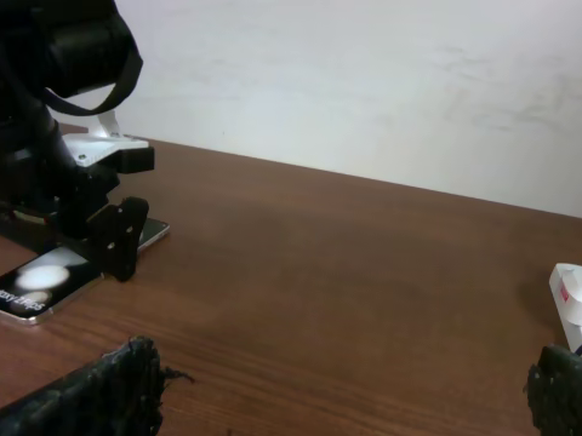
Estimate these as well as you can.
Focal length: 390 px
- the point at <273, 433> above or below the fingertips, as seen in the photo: below
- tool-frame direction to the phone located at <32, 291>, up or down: down
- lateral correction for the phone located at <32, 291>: left
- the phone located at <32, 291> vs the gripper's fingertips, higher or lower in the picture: higher
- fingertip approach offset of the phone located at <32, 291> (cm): 20.6
